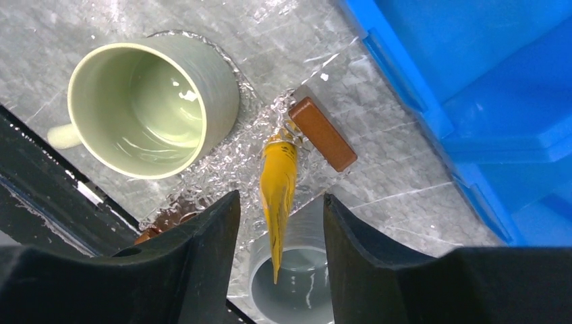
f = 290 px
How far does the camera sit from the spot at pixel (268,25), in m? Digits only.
0.251

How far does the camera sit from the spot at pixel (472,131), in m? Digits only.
0.211

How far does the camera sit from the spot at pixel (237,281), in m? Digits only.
0.354

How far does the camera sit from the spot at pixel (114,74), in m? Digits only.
0.209

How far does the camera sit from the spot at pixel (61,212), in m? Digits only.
0.321

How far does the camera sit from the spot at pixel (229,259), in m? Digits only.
0.123

